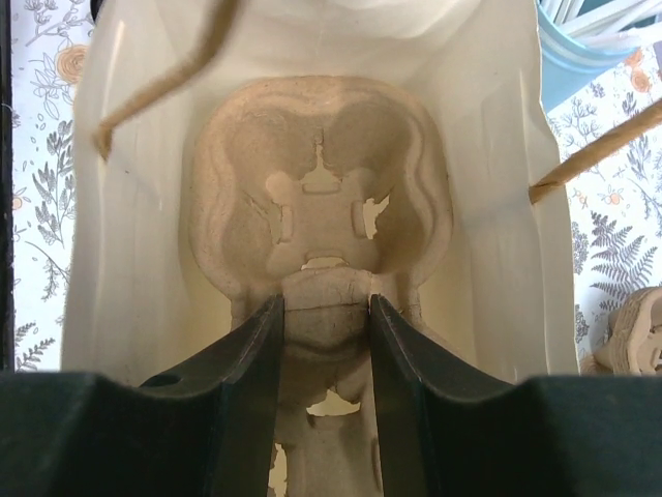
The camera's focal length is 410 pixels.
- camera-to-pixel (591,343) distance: 415 millimeters.
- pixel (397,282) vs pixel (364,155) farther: Pixel (364,155).
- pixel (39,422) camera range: 31 millimeters.
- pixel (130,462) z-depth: 43 millimeters.
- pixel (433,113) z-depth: 162 millimeters.
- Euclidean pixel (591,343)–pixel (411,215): 360 millimeters.
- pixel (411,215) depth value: 165 millimeters.
